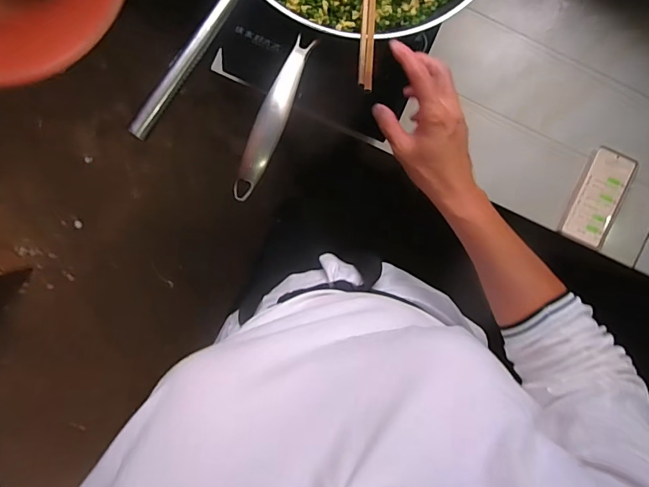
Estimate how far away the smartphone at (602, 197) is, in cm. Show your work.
Opposite edges: (620, 153), (578, 242)
Actual span parallel to the image plane ≈ 16.9 cm
Span in the image = sqrt((620 - 578)^2 + (242 - 153)^2) = 98 px
Focal length ≈ 430 px
Distance = focal length * actual span / span in the image = 430 * 16.9 / 98 = 74.2 cm
